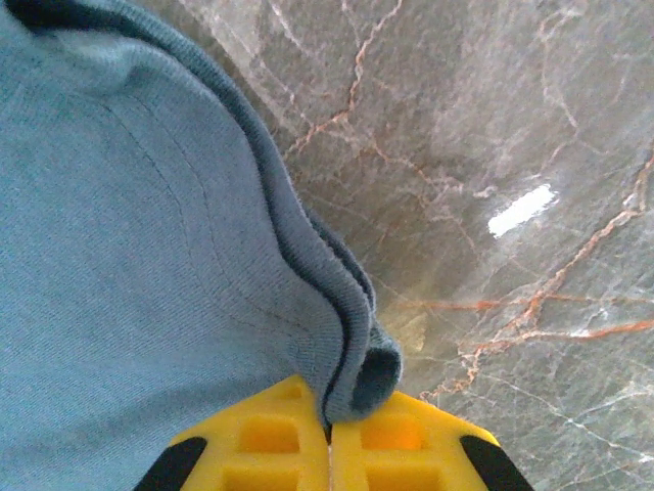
Operator: Which side of the fingers is the blue cloth near (171, 280) on, and how far over?
A) right by 3.5 centimetres
B) left by 3.5 centimetres
Robot: B
Operator: If the hand keeps moving straight where it points, how far until the fingertips are level with the blue cloth near (171, 280)? Answer in cm.
Robot: 0.6 centimetres
